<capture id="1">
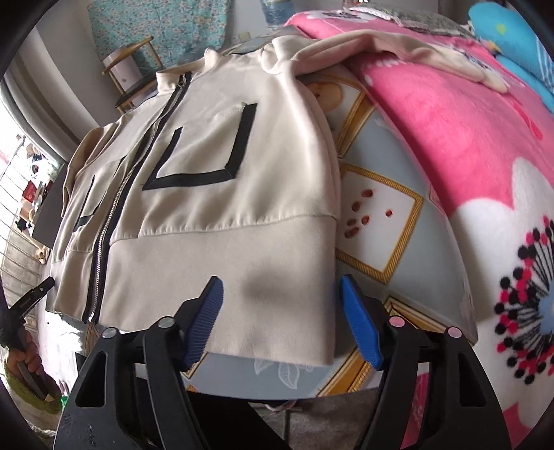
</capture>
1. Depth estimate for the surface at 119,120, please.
The range from the camera to the surface at 119,120 is 0.373 meters.
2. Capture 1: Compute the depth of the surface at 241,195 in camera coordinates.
The surface at 241,195 is at a depth of 0.166 meters.
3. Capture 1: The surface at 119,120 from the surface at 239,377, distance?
The straight-line distance between the surface at 119,120 and the surface at 239,377 is 0.597 meters.
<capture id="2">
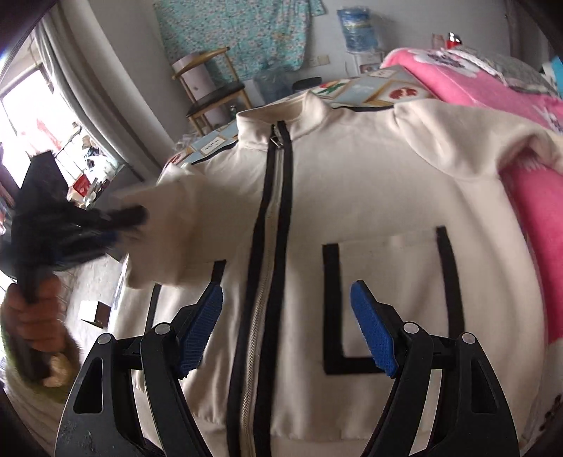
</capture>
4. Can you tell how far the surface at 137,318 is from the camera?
Measured from the camera, the surface at 137,318 is 0.233 meters away.
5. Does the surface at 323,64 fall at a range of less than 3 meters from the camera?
Yes.
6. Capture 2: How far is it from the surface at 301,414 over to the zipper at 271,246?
distance from the surface at 301,414 to the zipper at 271,246 is roughly 0.172 meters
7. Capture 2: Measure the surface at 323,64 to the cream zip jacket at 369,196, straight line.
As the crow flies, the surface at 323,64 to the cream zip jacket at 369,196 is 1.833 meters.
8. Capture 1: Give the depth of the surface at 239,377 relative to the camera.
The surface at 239,377 sits 0.112 meters from the camera.
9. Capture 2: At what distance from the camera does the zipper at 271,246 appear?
The estimated depth of the zipper at 271,246 from the camera is 0.235 meters.
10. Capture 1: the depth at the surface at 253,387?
Measured from the camera, the surface at 253,387 is 0.109 meters away.
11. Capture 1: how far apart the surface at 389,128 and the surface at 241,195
From the surface at 389,128 to the surface at 241,195 it is 0.147 meters.
